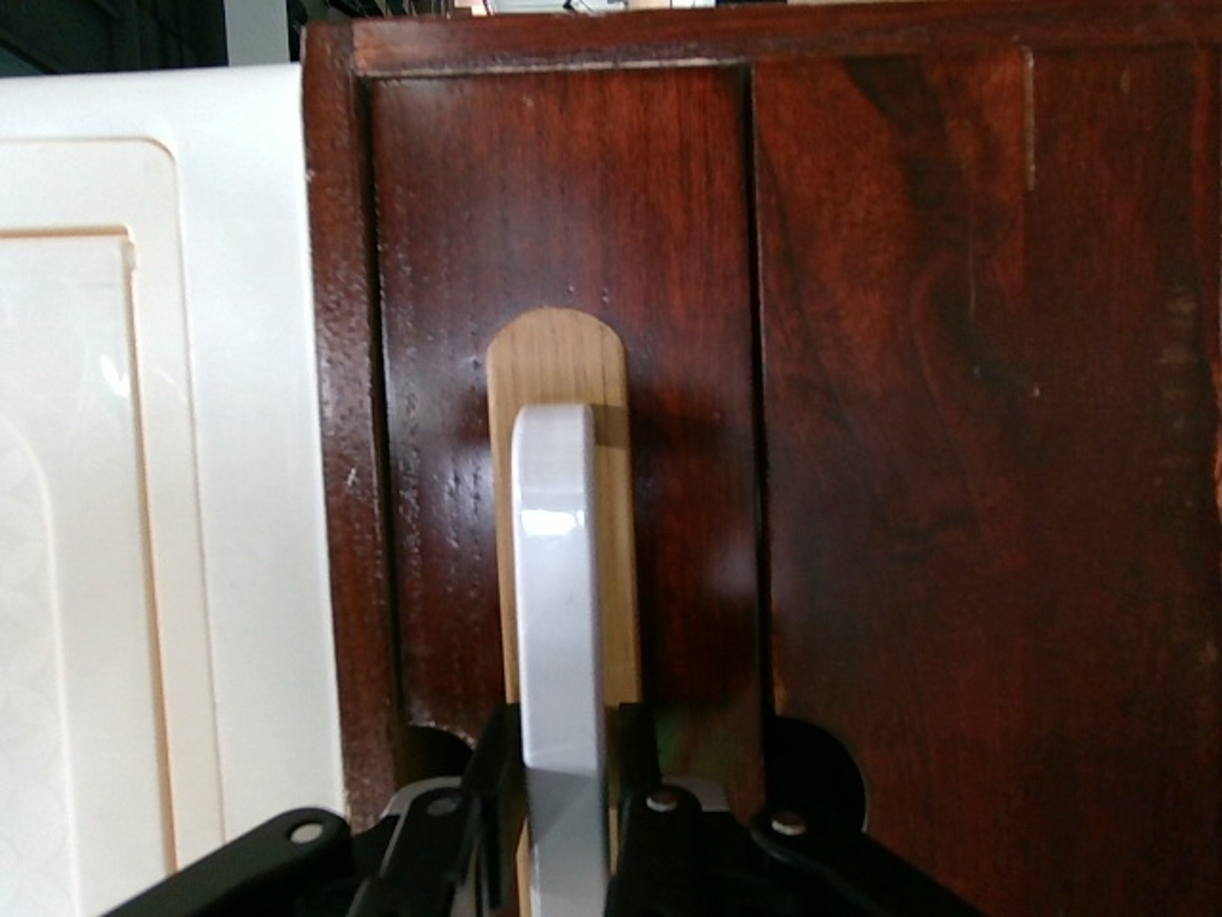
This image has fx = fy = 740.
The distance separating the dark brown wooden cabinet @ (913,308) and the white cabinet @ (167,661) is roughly 18.1 cm.
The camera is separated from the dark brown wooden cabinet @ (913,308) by 15.4 cm.
